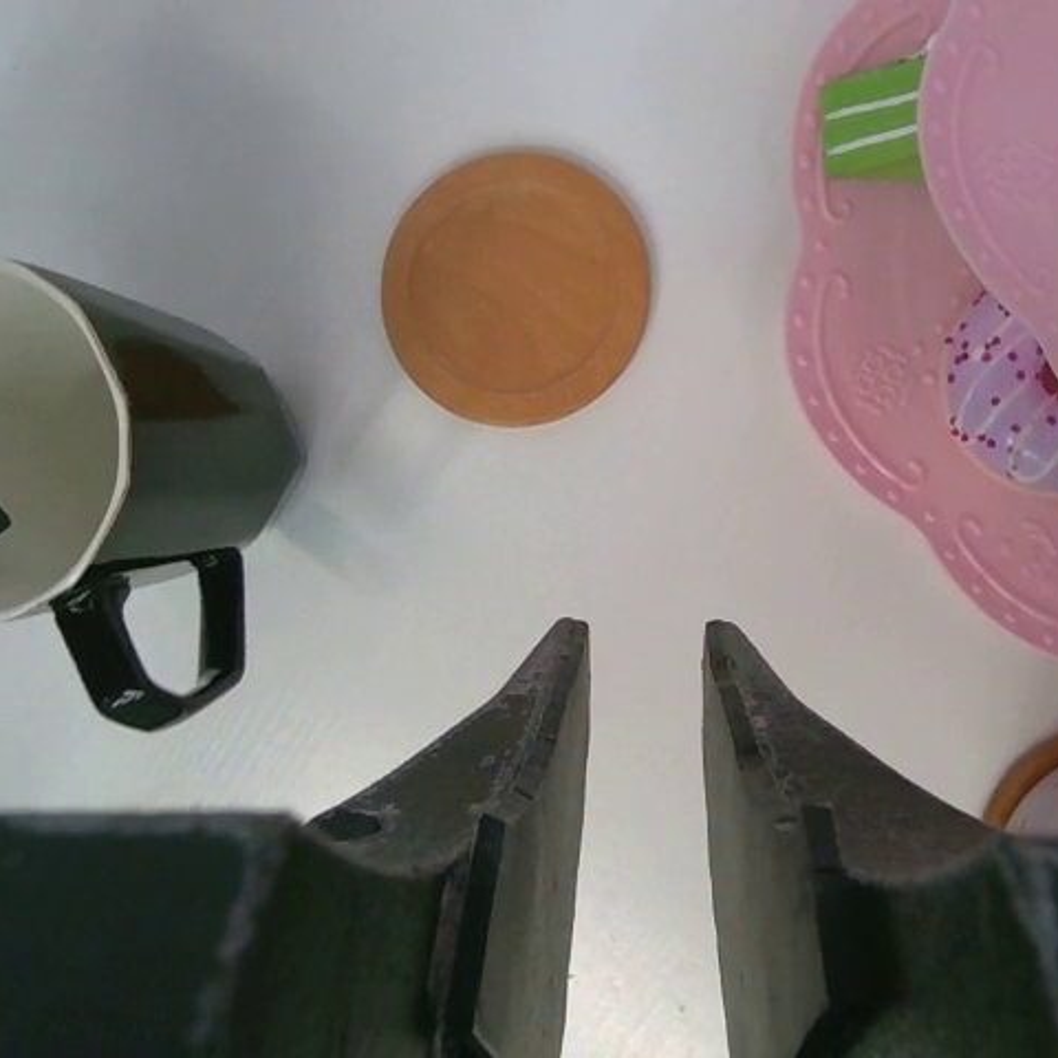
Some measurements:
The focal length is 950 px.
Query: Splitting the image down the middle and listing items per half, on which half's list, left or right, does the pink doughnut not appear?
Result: Left
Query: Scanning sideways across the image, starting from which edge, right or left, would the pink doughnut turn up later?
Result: Left
